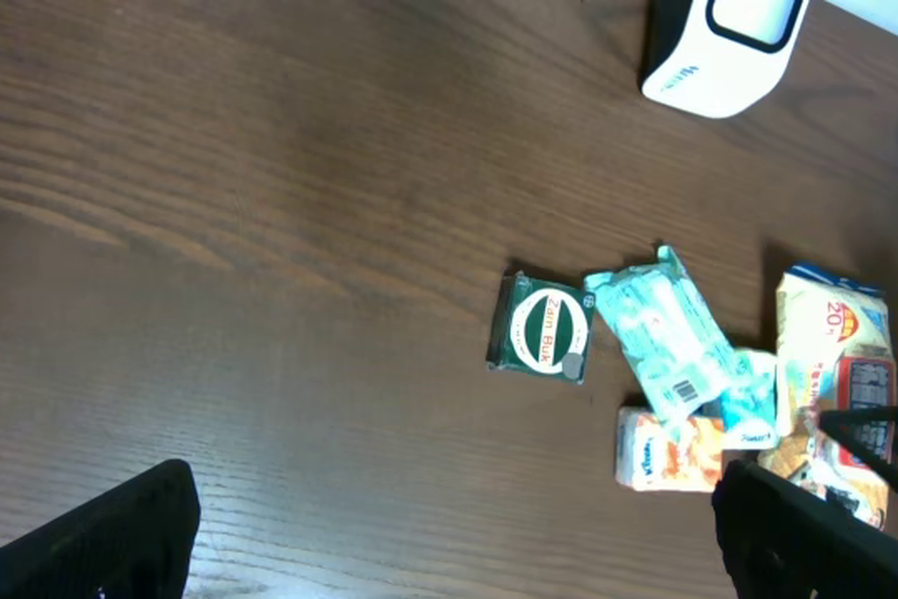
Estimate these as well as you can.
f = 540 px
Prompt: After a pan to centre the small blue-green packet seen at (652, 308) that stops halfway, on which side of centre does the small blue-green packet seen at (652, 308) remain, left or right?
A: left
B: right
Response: B: right

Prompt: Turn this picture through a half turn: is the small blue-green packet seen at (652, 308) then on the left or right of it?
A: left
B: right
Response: A: left

